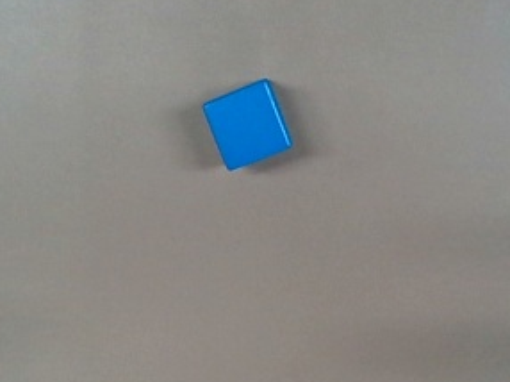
the blue block at 248,124 observed depth (metres)	0.48
grip width for the blue block at 248,124 (metres)	0.05
